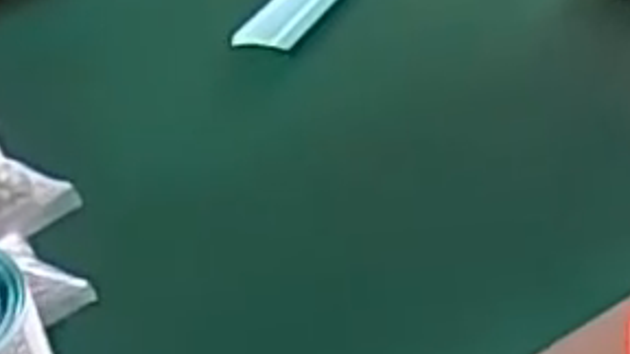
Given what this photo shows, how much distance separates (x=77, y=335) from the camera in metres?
0.634

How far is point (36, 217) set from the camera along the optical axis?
24.08 inches

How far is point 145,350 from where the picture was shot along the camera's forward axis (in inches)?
24.76

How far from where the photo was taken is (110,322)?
634 mm

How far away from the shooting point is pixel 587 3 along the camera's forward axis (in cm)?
77.7

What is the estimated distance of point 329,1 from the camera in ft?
2.535
